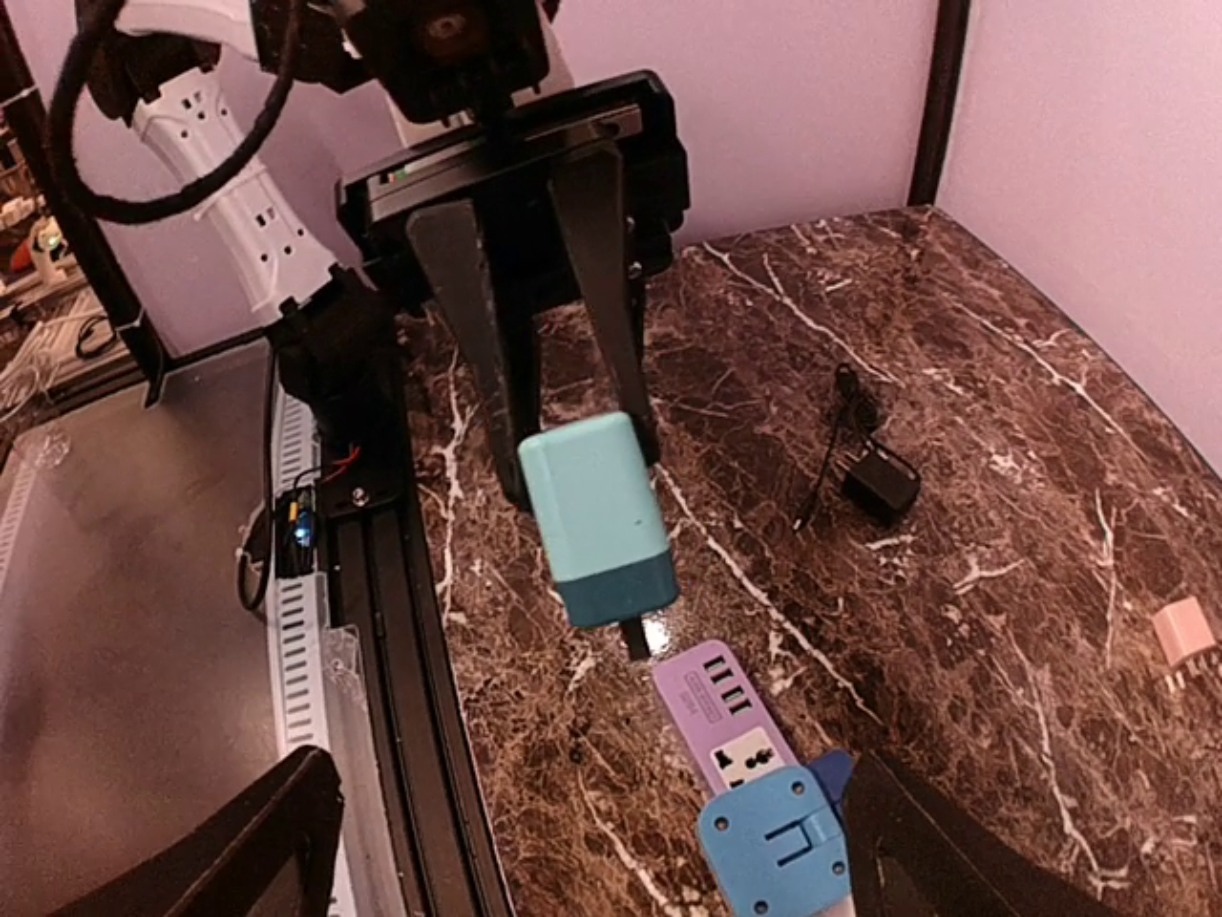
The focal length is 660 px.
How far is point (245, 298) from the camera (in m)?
0.644
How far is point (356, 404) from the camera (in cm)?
50.3
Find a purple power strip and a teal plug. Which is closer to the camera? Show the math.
Purple power strip: at (732, 736), depth ≈ 33.3 cm
Teal plug: at (587, 476), depth ≈ 13.8 cm
Comparison: 13.8 < 33.3
Closer: teal plug
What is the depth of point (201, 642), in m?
0.419
